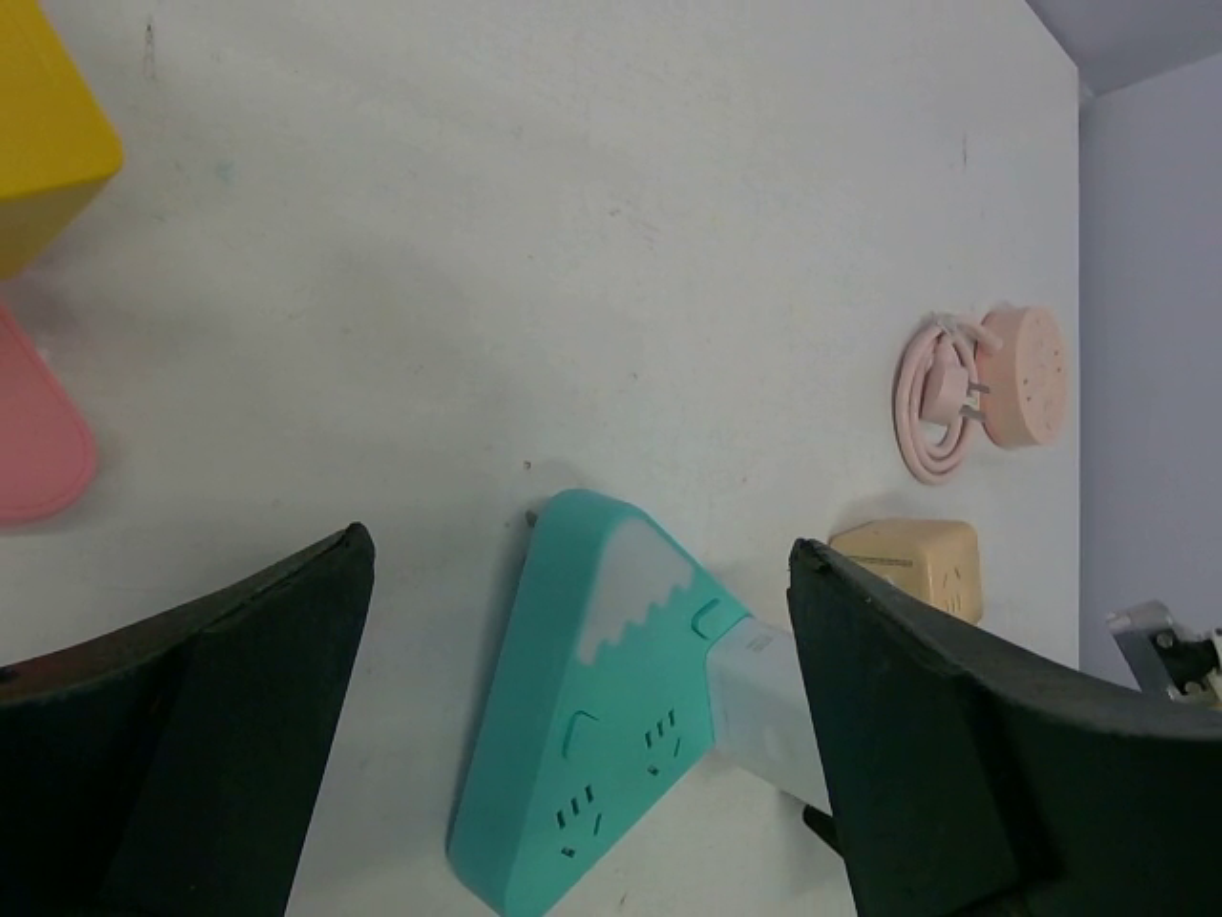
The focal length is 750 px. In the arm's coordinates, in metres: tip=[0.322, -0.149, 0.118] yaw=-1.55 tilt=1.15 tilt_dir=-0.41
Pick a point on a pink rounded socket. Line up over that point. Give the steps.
Pink rounded socket: at (48, 457)
Where the gripper would land: (356, 543)
Error right in the image ≈ -0.080 m
Error up in the image ≈ 0.019 m
Image right, in the arm's axes = (cos(yaw), sin(yaw)) = (cos(-1.55), sin(-1.55)) = (0.021, -1.000)
Image up, in the arm's axes = (-sin(yaw), cos(yaw)) = (1.000, 0.021)
Move = error right × image right + error up × image up = -0.080 × (0.021, -1.000) + 0.019 × (1.000, 0.021) = (0.017, 0.080) m
New position = tip + move = (0.322, -0.149) + (0.017, 0.080) = (0.339, -0.069) m
Length of the move = √(0.017² + 0.080²) = 0.082 m
Lined up before moving (within 0.02 m)? 0.082 ≥ 0.02, so no
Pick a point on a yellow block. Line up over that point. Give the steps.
Yellow block: at (62, 151)
Where the gripper would land: (356, 543)
Error right in the image ≈ -0.087 m
Error up in the image ≈ 0.059 m
Image right, in the arm's axes = (cos(yaw), sin(yaw)) = (cos(-1.55), sin(-1.55)) = (0.021, -1.000)
Image up, in the arm's axes = (-sin(yaw), cos(yaw)) = (1.000, 0.021)
Move = error right × image right + error up × image up = -0.087 × (0.021, -1.000) + 0.059 × (1.000, 0.021) = (0.057, 0.088) m
New position = tip + move = (0.322, -0.149) + (0.057, 0.088) = (0.379, -0.061) m
Length of the move = √(0.057² + 0.088²) = 0.105 m
Lined up before moving (within 0.02 m)? 0.105 ≥ 0.02, so no
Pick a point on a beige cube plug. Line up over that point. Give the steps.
Beige cube plug: at (927, 558)
Where the gripper would land: (356, 543)
Error right in the image ≈ 0.258 m
Error up in the image ≈ -0.006 m
Image right, in the arm's axes = (cos(yaw), sin(yaw)) = (cos(-1.55), sin(-1.55)) = (0.021, -1.000)
Image up, in the arm's axes = (-sin(yaw), cos(yaw)) = (1.000, 0.021)
Move = error right × image right + error up × image up = 0.258 × (0.021, -1.000) + (-0.006) × (1.000, 0.021) = (-0.001, -0.258) m
New position = tip + move = (0.322, -0.149) + (-0.001, -0.258) = (0.321, -0.407) m
Length of the move = √((-0.001)² + (-0.258)²) = 0.258 m
Lined up before moving (within 0.02 m)? 0.258 ≥ 0.02, so no
